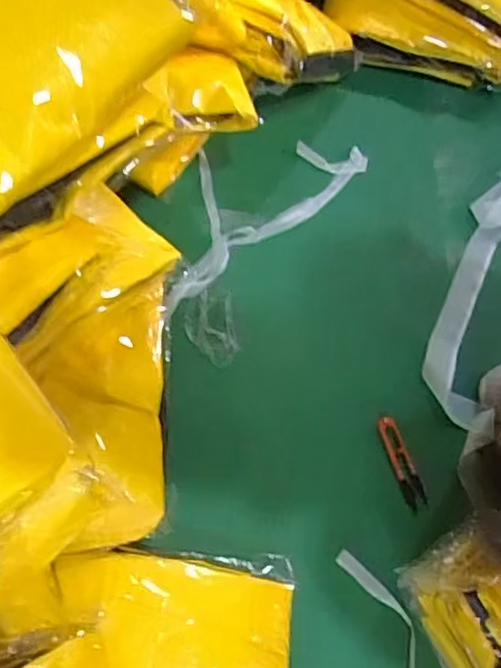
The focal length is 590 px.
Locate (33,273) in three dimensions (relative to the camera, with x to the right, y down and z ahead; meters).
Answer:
(-0.181, -0.051, 0.482)

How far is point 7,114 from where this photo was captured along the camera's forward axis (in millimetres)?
393

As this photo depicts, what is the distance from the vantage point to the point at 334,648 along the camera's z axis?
756mm

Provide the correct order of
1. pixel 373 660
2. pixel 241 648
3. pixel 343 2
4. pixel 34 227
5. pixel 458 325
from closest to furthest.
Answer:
pixel 34 227
pixel 241 648
pixel 373 660
pixel 458 325
pixel 343 2

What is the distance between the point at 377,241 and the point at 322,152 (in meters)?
0.171

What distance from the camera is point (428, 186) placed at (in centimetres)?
94.6

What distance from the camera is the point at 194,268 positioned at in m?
0.850

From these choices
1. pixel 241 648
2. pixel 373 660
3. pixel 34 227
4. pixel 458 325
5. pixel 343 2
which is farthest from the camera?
pixel 343 2

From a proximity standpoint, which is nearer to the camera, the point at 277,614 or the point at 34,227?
the point at 34,227

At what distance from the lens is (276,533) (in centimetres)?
79.8

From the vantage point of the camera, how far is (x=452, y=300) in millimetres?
903

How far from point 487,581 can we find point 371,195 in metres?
0.569

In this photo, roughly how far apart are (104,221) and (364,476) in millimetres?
489

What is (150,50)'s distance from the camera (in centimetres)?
42.0

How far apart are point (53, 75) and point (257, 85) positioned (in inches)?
24.73

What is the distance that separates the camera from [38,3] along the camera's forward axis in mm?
400

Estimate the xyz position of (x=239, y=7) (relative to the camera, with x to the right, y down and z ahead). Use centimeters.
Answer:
(-1.6, -46.7, 81.1)

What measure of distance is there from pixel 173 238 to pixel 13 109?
49.9cm

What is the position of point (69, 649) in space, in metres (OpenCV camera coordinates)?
(-0.171, 0.294, 0.574)

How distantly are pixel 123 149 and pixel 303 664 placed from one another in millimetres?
635

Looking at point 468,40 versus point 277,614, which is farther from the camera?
point 468,40

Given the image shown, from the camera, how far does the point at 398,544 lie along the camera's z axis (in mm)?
793

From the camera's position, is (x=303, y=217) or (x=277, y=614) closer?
(x=277, y=614)
